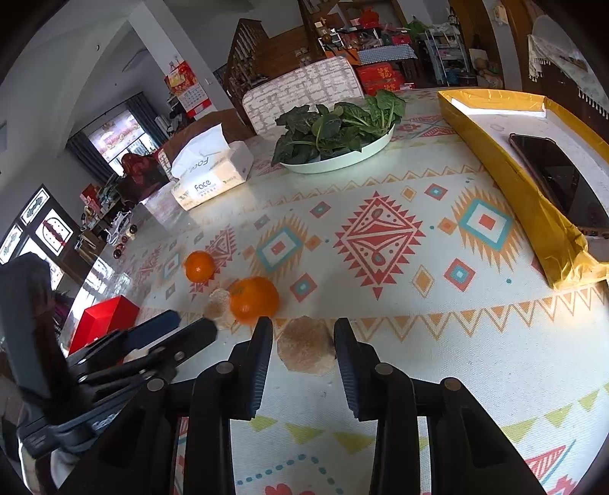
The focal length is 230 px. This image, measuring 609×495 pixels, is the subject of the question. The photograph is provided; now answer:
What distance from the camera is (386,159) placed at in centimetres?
23.6

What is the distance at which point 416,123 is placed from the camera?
267 millimetres

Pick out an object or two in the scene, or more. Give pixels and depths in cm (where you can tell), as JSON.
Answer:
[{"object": "leaves", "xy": [335, 127], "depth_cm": 22.0}, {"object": "tray", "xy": [506, 167]}]

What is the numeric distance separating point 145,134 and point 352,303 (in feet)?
24.594

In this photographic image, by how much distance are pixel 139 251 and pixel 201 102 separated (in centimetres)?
243.0

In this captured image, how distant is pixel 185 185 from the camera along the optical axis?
13.85 inches

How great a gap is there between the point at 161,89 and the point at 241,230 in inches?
300.94

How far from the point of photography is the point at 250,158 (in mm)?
388

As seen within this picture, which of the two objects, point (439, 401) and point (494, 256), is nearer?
point (439, 401)

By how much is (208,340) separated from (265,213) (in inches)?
6.52

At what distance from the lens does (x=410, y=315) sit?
12.7cm

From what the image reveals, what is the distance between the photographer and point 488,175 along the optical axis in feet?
0.518

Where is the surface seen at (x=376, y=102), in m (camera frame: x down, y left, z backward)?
(-0.190, -0.090, -0.220)

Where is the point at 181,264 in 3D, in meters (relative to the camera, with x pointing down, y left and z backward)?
(0.002, 0.159, -0.284)

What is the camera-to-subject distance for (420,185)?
0.619 ft

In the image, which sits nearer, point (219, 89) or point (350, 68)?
point (350, 68)

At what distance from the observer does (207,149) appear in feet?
1.107

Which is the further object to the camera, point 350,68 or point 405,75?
point 405,75
